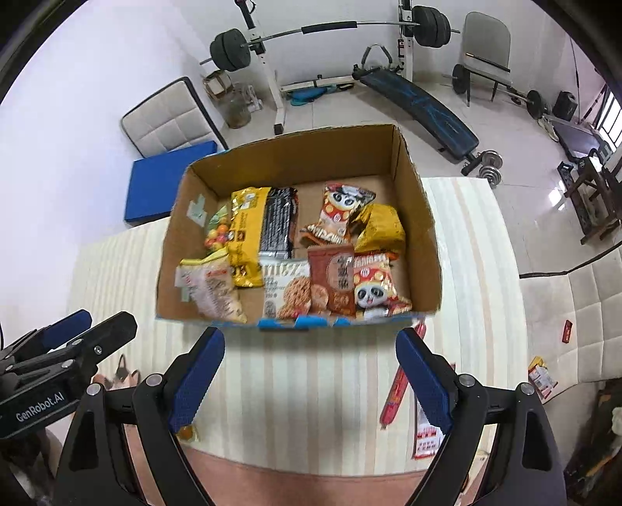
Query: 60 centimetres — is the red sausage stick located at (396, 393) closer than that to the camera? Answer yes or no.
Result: yes
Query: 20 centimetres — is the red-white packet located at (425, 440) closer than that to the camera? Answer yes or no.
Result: no
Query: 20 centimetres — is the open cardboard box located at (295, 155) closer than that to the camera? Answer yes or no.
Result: no
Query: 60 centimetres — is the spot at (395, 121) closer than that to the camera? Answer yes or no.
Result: no
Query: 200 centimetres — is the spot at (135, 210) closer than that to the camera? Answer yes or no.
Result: yes
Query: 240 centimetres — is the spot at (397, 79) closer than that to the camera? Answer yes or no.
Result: yes
